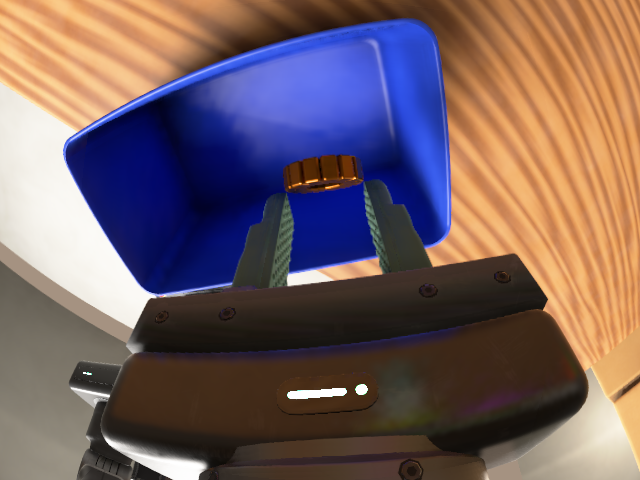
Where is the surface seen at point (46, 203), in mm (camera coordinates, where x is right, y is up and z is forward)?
(-1446, 193, 1154)

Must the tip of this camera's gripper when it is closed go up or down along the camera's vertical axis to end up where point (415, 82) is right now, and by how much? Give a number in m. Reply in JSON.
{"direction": "up", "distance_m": 0.074}

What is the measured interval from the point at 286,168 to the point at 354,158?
3.3 cm

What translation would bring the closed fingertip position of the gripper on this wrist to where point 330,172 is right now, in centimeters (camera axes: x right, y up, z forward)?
(0.1, 1.0, -2.9)

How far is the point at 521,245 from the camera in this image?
0.343 m

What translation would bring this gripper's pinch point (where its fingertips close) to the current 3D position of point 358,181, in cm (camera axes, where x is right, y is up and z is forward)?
(1.5, 0.9, -1.3)

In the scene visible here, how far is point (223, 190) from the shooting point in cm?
29.5

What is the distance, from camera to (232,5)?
196mm

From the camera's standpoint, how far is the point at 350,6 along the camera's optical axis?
19.9 cm

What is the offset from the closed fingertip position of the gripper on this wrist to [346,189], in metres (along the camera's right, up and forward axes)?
(0.019, 0.024, 0.099)

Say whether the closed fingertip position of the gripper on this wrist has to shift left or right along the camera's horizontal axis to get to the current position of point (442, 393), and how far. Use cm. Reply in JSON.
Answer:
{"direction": "right", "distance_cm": 1.8}

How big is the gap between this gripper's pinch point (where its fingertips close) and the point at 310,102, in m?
0.131

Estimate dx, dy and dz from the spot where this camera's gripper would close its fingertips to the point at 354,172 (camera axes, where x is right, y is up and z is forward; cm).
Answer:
(1.2, 1.2, -2.2)

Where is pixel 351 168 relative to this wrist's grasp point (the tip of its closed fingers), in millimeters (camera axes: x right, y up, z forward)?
(10, 13, -25)

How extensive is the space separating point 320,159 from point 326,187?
0.098 feet

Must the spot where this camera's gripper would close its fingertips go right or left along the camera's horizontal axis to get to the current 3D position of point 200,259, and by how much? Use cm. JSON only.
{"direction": "left", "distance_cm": 9.8}

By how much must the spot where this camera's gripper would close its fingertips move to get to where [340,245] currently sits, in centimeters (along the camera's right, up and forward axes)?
(0.9, -2.4, 3.6)

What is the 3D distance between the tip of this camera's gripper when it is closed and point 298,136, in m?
0.128

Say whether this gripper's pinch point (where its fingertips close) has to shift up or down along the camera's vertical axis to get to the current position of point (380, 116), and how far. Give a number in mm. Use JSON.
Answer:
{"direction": "up", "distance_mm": 90}

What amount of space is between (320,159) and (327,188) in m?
0.031
